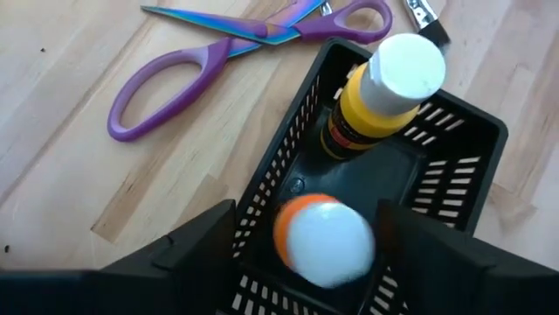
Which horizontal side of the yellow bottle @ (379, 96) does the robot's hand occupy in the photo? Left
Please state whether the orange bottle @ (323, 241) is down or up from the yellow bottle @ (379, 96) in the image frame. Down
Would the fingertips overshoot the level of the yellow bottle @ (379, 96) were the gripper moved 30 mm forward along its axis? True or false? True
